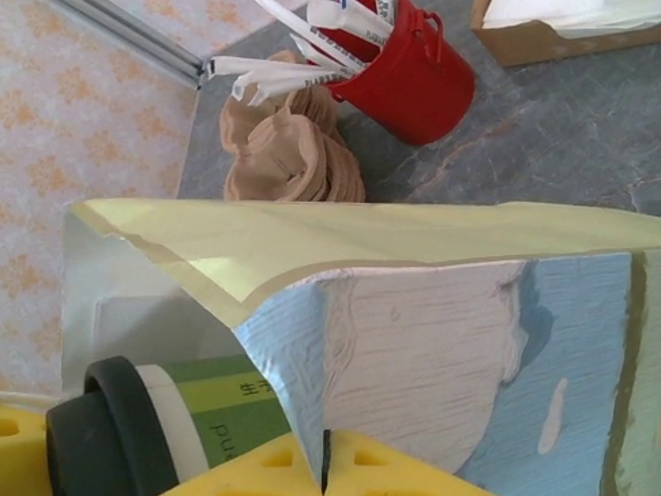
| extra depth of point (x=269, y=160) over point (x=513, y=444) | 35.7 cm. |
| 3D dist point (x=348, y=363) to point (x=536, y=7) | 40.0 cm. |
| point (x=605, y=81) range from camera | 39.2 cm. |
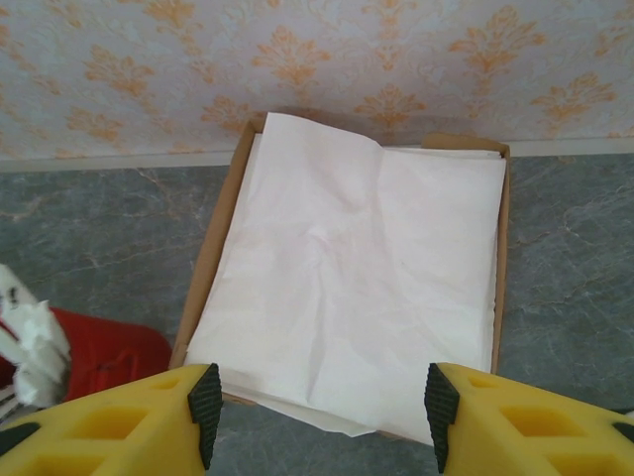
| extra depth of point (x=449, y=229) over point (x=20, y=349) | 12.0 cm. |
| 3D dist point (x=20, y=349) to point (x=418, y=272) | 22.6 cm. |
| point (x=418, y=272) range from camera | 27.3 cm. |
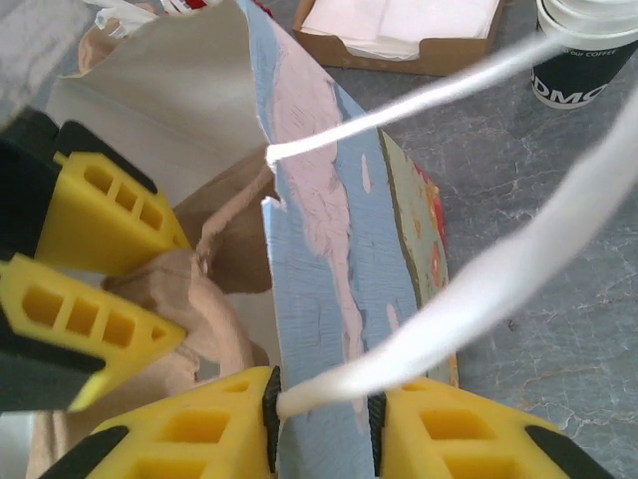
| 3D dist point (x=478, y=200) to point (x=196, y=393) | 34.9 cm. |
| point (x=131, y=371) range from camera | 12.5 cm. |
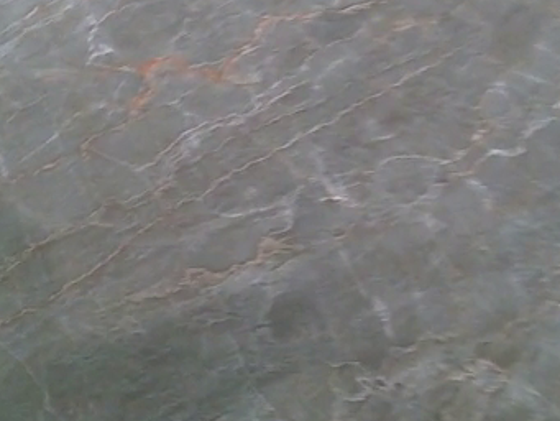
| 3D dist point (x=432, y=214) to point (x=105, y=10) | 14.4 cm. |
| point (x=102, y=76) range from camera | 22.4 cm. |
